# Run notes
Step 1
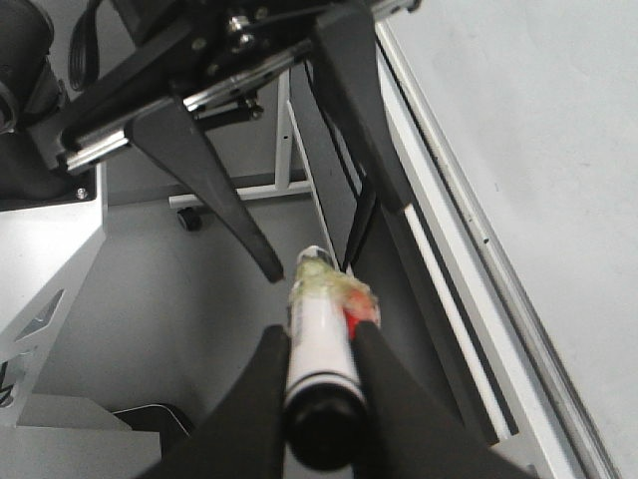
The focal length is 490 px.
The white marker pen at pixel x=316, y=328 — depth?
That's 4.2 inches.
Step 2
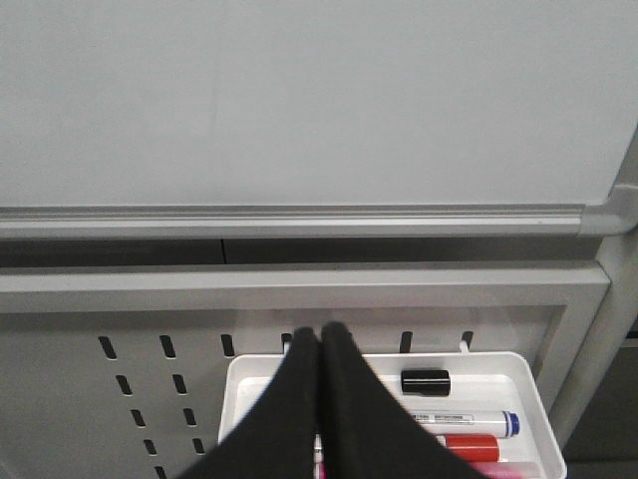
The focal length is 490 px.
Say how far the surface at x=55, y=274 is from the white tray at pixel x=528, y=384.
Around 12.2 inches, point to point.
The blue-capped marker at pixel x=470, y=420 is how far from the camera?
Maybe 12.6 inches.
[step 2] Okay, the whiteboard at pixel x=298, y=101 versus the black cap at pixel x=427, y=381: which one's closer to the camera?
The whiteboard sits closer.
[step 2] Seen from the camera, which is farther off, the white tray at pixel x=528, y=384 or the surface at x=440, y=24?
My answer is the white tray at pixel x=528, y=384.
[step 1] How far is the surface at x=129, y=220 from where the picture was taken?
The camera is 52.8 inches from the surface at x=129, y=220.
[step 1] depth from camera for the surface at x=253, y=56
It's about 7.4 inches away.
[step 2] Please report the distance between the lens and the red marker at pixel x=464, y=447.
That's 12.0 inches.
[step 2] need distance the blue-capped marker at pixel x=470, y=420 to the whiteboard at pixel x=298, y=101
I'd say 9.1 inches.
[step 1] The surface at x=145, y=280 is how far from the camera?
Estimated at 49.1 inches.
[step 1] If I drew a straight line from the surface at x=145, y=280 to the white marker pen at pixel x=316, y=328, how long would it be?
approx 48.6 inches
